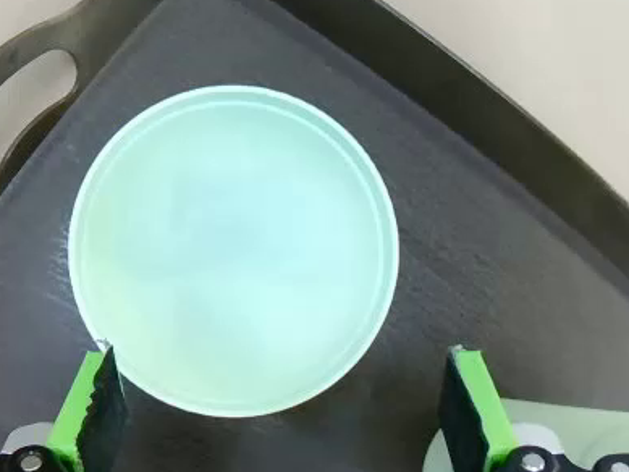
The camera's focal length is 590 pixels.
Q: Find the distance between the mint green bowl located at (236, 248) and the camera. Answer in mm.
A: 216 millimetres
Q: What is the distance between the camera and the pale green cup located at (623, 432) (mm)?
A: 150 millimetres
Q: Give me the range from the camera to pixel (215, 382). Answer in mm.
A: 194 millimetres
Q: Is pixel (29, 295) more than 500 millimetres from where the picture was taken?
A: no
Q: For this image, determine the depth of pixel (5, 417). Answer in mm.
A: 219 millimetres
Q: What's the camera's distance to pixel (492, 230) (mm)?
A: 271 millimetres
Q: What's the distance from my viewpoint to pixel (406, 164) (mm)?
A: 266 millimetres
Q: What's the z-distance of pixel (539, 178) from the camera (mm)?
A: 271 millimetres
